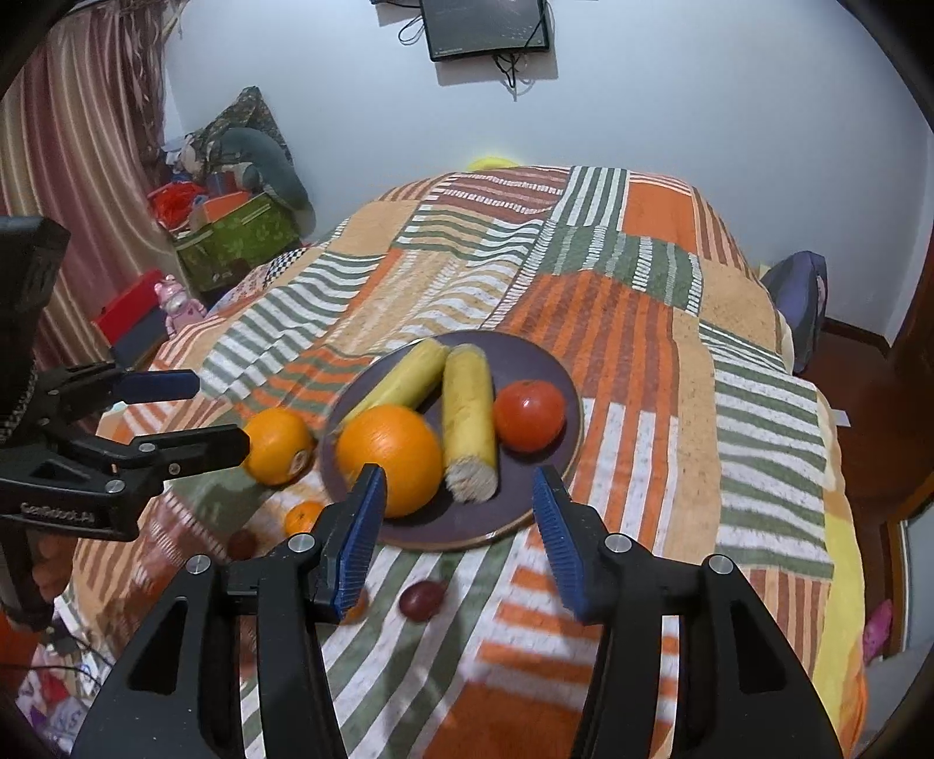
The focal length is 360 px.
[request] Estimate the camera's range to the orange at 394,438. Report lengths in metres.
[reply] 0.19 m
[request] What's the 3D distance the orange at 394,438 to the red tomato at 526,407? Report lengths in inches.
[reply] 3 in
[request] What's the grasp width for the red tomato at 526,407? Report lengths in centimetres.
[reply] 4 cm
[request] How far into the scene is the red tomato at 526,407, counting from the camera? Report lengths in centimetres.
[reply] 21 cm
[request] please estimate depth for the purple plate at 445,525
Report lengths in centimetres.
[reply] 20 cm
